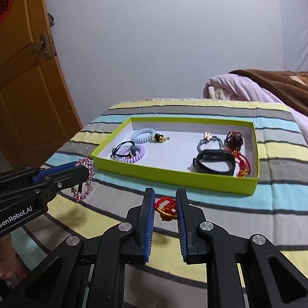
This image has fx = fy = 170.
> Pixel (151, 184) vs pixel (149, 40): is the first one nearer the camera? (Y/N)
Y.
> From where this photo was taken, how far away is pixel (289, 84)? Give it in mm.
Looks like 502 mm.
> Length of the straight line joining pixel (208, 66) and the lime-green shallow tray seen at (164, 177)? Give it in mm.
Roughly 1345 mm in a straight line.
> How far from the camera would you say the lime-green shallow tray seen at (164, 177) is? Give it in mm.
The lime-green shallow tray seen at (164, 177) sits about 249 mm away.
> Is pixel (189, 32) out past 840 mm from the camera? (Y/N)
Y.
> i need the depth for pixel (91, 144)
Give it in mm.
408 mm or so.
